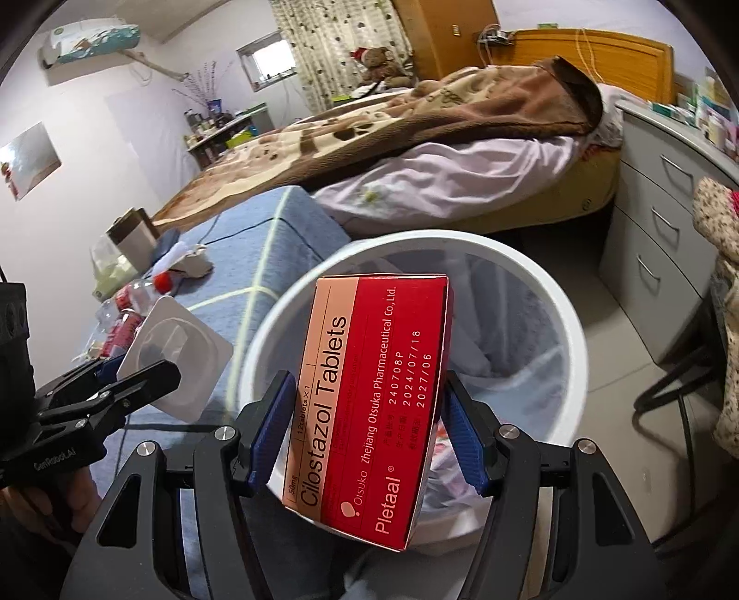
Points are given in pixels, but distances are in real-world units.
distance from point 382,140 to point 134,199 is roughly 1.849 meters
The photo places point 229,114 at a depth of 2.044 meters.
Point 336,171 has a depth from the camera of 0.560 meters.
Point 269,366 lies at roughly 0.214 meters from the camera.
